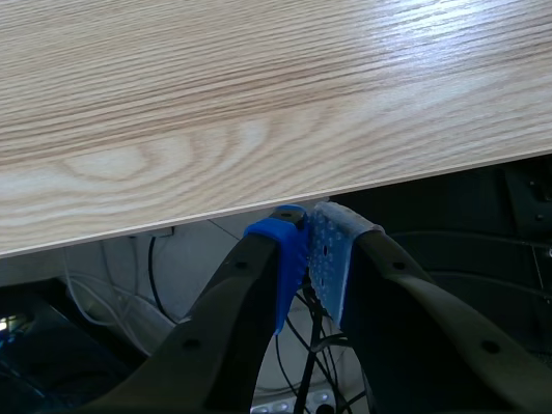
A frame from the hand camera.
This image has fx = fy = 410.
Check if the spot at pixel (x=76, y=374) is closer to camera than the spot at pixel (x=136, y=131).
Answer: no
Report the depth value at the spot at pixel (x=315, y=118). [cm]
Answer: 16.3
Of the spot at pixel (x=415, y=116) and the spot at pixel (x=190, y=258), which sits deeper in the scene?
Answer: spot at pixel (x=190, y=258)
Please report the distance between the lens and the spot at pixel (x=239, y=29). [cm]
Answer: 16.8
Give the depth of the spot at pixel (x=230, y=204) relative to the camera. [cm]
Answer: 16.4
